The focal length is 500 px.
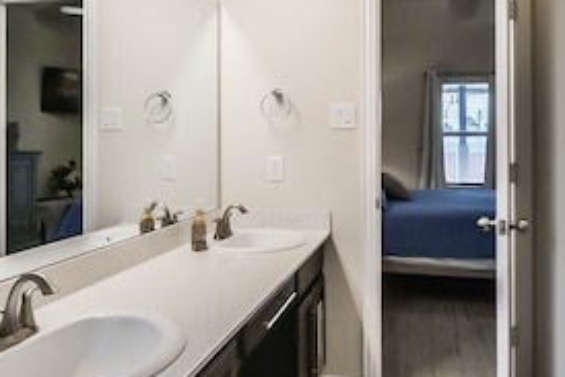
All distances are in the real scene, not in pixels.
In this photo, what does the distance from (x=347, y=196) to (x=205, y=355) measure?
1424 mm

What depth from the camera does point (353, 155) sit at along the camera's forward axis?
2.35 meters

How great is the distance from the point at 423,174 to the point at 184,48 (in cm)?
391

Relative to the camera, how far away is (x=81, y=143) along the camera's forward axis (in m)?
1.64

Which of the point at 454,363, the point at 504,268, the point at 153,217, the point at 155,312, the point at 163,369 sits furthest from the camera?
the point at 454,363

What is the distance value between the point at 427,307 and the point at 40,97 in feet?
9.77

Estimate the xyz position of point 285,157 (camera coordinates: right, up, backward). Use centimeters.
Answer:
(3, 17, -245)

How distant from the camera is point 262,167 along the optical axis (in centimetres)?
248

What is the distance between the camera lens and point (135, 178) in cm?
193

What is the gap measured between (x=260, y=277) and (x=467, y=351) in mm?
1785

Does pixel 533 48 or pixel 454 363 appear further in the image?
pixel 454 363

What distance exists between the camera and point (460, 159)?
18.2ft

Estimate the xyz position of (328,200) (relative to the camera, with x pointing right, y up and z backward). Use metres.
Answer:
(0.24, -0.04, -2.42)

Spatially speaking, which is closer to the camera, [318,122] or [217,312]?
[217,312]

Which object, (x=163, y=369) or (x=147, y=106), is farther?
(x=147, y=106)

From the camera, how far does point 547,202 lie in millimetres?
1962

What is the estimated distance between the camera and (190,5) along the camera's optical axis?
2.21 m

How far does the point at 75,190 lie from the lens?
161cm

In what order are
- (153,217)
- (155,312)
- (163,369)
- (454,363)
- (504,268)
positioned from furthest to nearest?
1. (454,363)
2. (153,217)
3. (504,268)
4. (155,312)
5. (163,369)

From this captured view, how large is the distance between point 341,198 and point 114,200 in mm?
1060

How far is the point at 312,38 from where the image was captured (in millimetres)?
2345

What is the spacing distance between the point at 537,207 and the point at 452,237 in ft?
4.66

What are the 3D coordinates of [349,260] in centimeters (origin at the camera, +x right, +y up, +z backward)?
(33, -33, -241)
